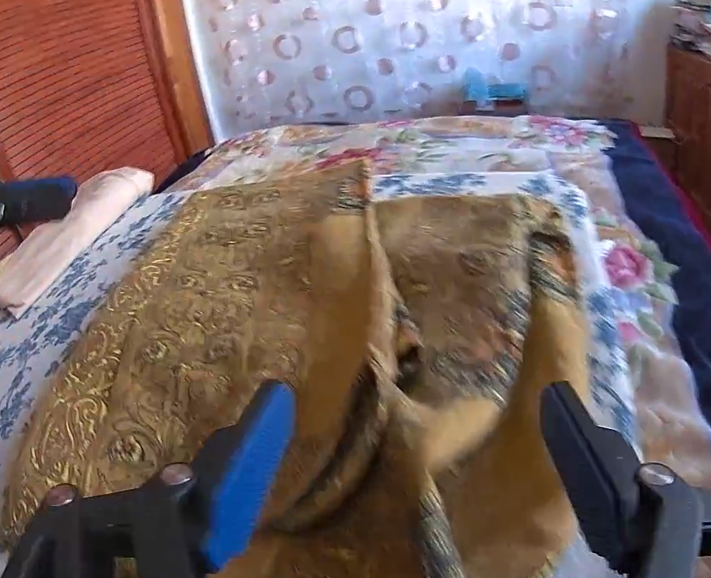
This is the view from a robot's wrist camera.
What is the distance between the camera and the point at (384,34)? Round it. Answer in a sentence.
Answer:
From the viewpoint of this photo, the point at (384,34) is 179 centimetres away.
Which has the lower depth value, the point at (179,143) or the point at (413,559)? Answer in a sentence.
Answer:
Measured from the camera, the closer of the point at (179,143) and the point at (413,559) is the point at (413,559).
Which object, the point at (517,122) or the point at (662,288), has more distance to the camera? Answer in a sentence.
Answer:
Of the point at (517,122) and the point at (662,288), the one sitting further away is the point at (517,122).
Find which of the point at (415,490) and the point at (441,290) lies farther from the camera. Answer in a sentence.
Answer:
From the camera's viewpoint, the farther of the point at (415,490) and the point at (441,290) is the point at (441,290).
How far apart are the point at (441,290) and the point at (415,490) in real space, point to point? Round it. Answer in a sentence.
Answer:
From the point at (441,290) to the point at (415,490) it is 12 centimetres.
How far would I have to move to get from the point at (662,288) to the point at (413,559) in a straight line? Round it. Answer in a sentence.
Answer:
The segment joining the point at (662,288) and the point at (413,559) has a length of 66 centimetres.
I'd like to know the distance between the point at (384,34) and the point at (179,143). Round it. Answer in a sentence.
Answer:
The Euclidean distance from the point at (384,34) to the point at (179,143) measures 108 centimetres.
